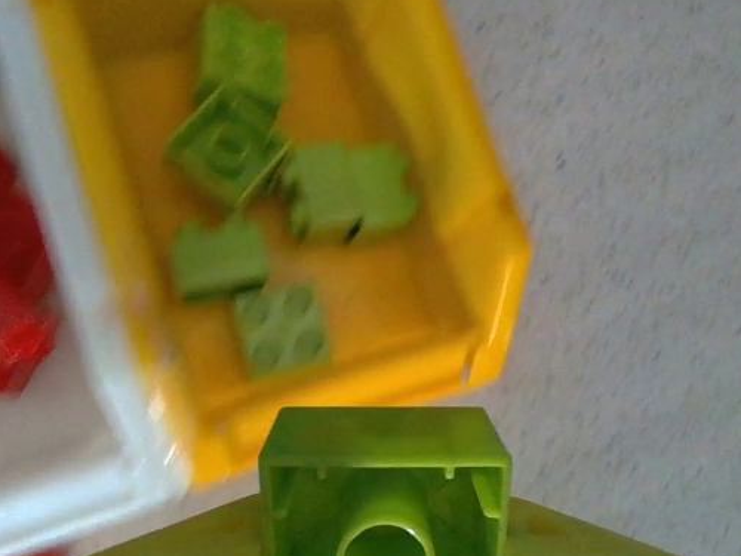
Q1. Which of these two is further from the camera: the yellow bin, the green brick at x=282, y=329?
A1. the yellow bin

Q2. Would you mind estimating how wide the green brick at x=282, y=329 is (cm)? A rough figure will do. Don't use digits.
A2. three centimetres

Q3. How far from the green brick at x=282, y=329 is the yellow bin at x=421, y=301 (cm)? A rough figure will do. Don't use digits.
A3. seven centimetres

